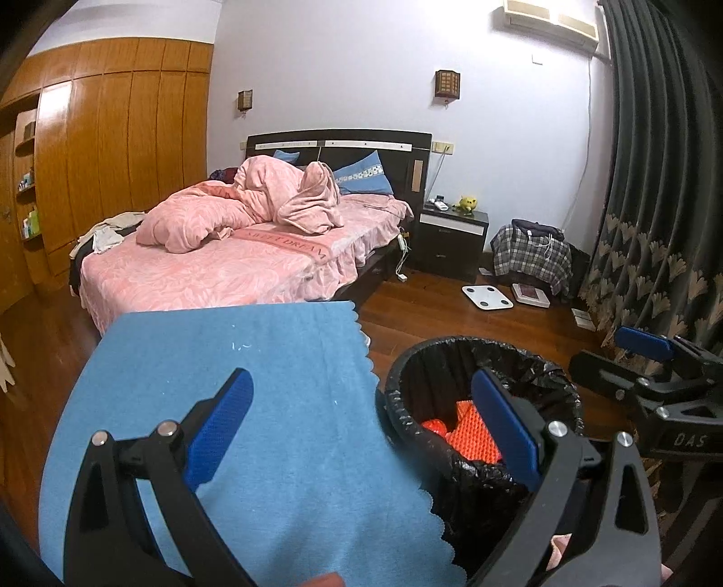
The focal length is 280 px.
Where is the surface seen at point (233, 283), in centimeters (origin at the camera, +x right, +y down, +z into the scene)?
(-39.4, -4.2, 78.4)

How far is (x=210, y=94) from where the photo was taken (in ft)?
8.19

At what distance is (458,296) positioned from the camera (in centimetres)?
177.8

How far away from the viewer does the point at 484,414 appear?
0.10 meters

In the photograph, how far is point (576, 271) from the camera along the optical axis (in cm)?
165.9

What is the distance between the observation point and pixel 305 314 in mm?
578

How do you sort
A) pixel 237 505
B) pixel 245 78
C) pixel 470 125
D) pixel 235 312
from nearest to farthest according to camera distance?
pixel 237 505 < pixel 235 312 < pixel 470 125 < pixel 245 78

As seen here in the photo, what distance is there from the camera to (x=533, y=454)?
60 millimetres

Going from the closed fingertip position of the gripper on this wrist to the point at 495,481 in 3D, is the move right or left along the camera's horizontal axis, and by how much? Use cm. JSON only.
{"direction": "right", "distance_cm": 14.5}

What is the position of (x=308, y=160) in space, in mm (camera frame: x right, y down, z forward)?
(-517, -1292, 2369)

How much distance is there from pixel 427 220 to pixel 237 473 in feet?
6.19

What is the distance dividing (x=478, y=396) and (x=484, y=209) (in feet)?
7.37

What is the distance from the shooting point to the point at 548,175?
166.3 cm

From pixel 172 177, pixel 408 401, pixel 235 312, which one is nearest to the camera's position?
pixel 408 401

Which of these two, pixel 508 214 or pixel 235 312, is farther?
pixel 508 214

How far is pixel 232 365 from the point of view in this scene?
0.43 metres

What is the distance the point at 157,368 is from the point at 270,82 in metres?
3.08

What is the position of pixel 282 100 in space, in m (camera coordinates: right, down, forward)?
(-0.834, -2.032, 2.246)

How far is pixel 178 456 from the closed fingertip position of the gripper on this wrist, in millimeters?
91

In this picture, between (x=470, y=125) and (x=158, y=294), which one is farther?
(x=470, y=125)

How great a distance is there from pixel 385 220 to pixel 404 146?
0.83 m

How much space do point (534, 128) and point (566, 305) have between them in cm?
141.2

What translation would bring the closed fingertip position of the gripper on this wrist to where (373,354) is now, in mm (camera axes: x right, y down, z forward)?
(49, 224, 1123)

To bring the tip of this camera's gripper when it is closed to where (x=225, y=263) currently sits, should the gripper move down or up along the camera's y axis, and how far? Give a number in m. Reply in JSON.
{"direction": "up", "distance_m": 0.159}

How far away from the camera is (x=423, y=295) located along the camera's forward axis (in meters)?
1.75

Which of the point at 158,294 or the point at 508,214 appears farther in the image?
the point at 508,214

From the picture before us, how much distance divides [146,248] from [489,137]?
2385mm
